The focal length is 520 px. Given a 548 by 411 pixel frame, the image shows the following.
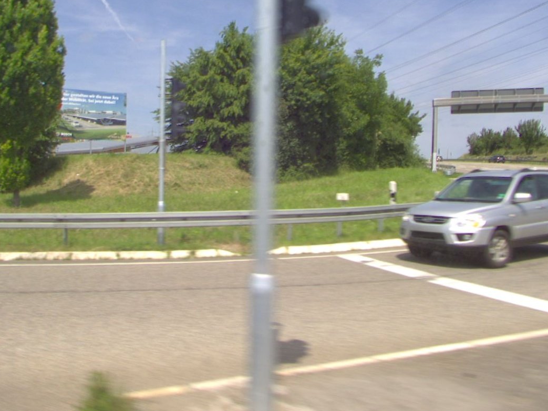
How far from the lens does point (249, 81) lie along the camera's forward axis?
29506 mm

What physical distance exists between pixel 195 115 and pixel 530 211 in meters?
23.4

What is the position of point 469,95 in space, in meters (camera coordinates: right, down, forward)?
(17.45, -9.55, 48.39)

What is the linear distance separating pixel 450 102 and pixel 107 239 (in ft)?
138

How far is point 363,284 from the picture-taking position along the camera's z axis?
8.25m

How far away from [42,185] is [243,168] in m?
10.7

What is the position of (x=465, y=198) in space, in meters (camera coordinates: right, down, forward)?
(3.72, -0.13, 10.62)

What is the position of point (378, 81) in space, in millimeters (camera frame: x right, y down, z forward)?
(7292, -8525, 37459)

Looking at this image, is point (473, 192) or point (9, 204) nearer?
point (473, 192)

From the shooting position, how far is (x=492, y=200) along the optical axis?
33.4 feet

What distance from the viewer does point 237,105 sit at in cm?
2863

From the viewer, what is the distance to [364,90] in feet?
119

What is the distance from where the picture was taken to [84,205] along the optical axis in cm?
1638

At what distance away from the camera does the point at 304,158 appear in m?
30.1

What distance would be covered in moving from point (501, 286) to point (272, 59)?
6.51m

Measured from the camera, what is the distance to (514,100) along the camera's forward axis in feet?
153

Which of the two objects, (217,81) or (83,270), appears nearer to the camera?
(83,270)

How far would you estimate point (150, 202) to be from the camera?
1752 centimetres

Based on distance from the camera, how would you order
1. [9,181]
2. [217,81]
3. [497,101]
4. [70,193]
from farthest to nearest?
1. [497,101]
2. [217,81]
3. [70,193]
4. [9,181]

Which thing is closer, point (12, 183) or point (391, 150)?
point (12, 183)

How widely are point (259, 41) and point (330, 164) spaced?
32619 mm

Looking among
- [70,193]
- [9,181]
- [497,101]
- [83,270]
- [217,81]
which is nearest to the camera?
[83,270]

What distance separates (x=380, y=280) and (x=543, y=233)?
392 centimetres
